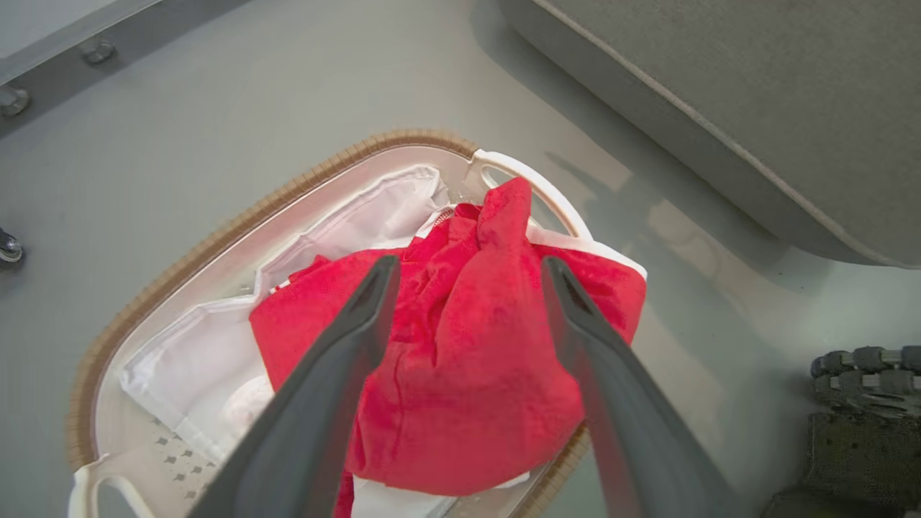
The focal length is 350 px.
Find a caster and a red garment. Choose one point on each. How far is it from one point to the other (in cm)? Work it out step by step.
Caster: pixel (97, 49), depth ≈ 39.8 cm
Red garment: pixel (468, 416), depth ≈ 16.5 cm
Difference across the image ≈ 55.8 cm
Depth difference = 39.8 - 16.5 = 23.3 cm
Total distance = √(difference across the image² + depth difference²) = √(55.8² + 23.3²) = 60.5 cm
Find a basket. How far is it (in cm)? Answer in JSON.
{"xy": [129, 455], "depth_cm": 18.2}
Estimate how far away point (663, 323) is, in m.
0.381
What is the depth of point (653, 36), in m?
0.304
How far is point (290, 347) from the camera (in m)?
0.232
